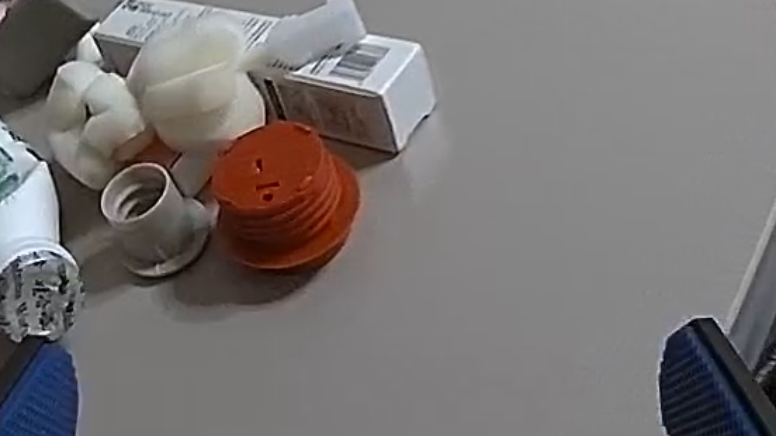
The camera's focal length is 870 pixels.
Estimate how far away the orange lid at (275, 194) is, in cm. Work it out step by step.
Real size: about 4.4 cm
Endpoints: (228, 148), (334, 253)
Apparent size = sqrt((334 - 228)^2 + (253 - 148)^2) = 149 px
Depth = focal length * real size / apparent size = 870 * 4.4 / 149 = 25.7 cm
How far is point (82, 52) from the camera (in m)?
0.365
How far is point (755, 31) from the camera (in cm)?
28.4
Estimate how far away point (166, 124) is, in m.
0.274
